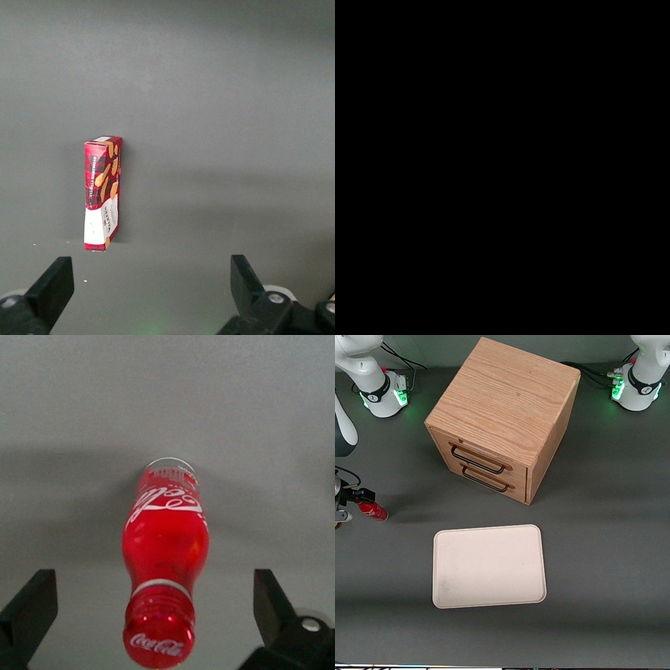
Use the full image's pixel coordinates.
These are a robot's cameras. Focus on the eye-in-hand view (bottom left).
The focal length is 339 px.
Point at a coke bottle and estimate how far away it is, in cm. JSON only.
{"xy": [166, 538], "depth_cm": 16.7}
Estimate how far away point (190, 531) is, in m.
0.174
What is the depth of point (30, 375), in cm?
28.1
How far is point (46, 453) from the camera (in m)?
0.297
